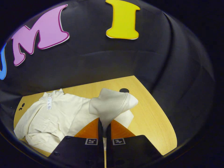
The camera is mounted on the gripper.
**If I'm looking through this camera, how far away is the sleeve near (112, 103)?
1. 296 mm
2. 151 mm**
2

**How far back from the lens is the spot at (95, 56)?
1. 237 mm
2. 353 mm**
2

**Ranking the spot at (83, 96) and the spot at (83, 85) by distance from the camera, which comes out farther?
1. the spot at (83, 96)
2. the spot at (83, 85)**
2

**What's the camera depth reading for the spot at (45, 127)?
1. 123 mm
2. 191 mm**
2

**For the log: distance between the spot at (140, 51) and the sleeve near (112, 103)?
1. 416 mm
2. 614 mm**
1

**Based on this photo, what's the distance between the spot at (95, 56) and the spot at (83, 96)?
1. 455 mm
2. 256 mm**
2

